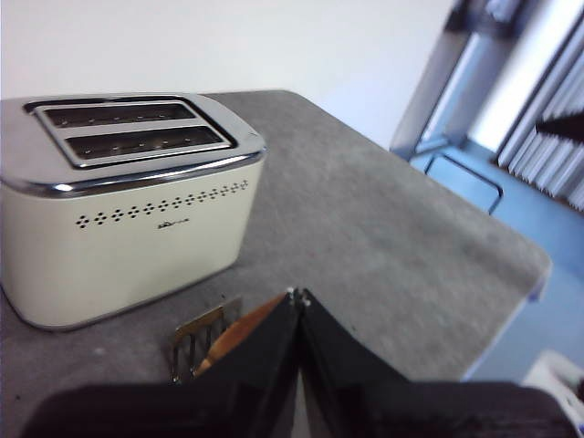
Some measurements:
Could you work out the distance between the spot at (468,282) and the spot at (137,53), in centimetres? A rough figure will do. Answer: The estimated distance from the spot at (137,53) to the spot at (468,282) is 72 cm.
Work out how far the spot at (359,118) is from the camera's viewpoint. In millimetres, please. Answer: The spot at (359,118) sits 1540 mm from the camera.
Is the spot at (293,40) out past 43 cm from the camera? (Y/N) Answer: Y
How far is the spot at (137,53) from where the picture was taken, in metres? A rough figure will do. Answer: Along the camera's viewing axis, the spot at (137,53) is 0.79 m out.
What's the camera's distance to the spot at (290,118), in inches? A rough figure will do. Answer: From the lens, the spot at (290,118) is about 39 in away.
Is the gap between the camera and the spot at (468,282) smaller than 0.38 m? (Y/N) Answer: N
